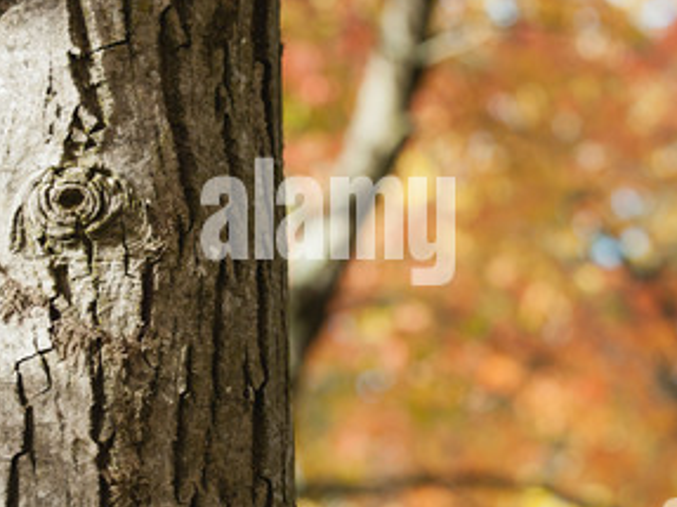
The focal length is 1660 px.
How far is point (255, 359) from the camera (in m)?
1.005
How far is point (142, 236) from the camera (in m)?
0.962
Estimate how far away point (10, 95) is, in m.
0.958
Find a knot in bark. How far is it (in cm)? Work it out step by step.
Position in the image: (79, 213)
Edges: (15, 220), (145, 211)
Size in pixels = sqrt((145 - 15)**2 + (220 - 211)**2) = 130 px
Real size ~ 7.5 cm
Depth = focal length * real size / size in pixels = 1660 * 7.5 / 130 = 95.8 cm
